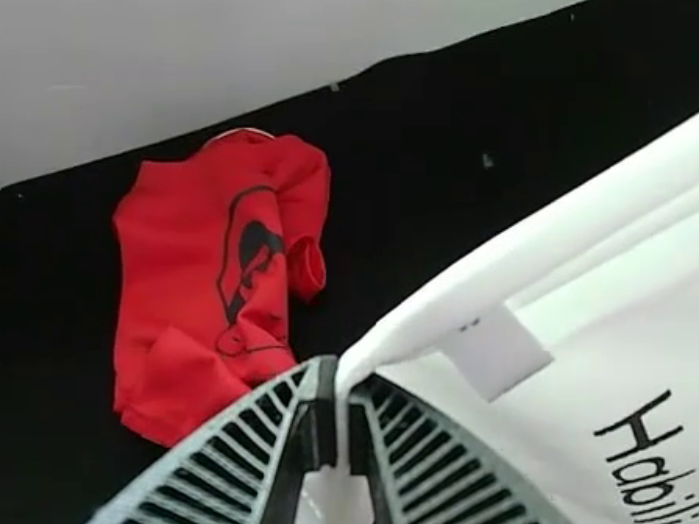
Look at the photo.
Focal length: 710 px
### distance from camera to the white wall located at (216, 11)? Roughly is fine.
54 centimetres

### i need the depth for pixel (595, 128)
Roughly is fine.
48 centimetres

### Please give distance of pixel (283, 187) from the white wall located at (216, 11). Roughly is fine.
14 centimetres

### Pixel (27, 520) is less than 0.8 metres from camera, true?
Yes

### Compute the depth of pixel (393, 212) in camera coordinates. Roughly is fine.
51 centimetres

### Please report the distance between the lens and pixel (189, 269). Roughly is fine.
53 centimetres

